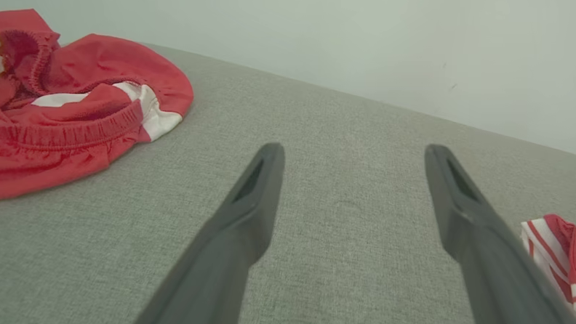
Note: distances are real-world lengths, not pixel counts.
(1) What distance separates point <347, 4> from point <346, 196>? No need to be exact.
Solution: 42 centimeters.
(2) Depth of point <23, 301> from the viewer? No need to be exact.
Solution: 20 centimeters.
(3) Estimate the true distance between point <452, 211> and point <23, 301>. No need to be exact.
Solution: 22 centimeters.
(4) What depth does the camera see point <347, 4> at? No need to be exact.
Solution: 57 centimeters.
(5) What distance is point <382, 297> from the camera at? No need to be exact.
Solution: 22 centimeters.
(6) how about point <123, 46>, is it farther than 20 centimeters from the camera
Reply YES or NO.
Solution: YES.
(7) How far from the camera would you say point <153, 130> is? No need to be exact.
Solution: 30 centimeters.
